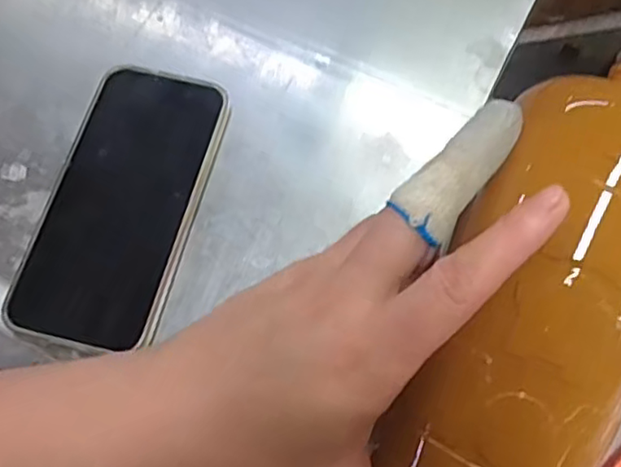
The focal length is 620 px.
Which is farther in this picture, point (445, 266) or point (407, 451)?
point (407, 451)

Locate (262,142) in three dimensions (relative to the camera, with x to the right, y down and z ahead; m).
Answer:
(-0.027, -0.053, 0.357)

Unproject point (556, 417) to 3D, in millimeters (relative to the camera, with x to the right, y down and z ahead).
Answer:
(80, 59, 201)

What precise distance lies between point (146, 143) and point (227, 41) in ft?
0.282

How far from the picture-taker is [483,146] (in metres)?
0.214

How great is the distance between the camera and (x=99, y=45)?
0.377 metres

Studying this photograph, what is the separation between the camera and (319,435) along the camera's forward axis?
19.9cm

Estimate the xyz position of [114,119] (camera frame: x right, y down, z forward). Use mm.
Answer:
(-110, -65, 354)

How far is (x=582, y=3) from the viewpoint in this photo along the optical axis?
0.801ft

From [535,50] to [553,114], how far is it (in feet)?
0.182

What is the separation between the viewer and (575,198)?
0.714 feet

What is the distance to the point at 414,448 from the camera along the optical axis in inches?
8.87

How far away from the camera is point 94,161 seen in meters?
0.344

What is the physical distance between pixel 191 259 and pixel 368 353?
0.164 metres

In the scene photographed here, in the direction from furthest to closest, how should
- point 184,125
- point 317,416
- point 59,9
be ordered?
point 59,9
point 184,125
point 317,416

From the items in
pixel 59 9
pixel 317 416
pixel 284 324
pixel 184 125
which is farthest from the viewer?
pixel 59 9

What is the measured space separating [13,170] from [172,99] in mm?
98

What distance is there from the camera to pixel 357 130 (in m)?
0.354

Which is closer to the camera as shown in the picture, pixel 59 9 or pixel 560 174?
pixel 560 174

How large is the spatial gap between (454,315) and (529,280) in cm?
3.0

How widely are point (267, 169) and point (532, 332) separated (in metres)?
0.192

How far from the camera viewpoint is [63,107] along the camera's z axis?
0.366 meters

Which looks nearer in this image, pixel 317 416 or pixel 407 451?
pixel 317 416
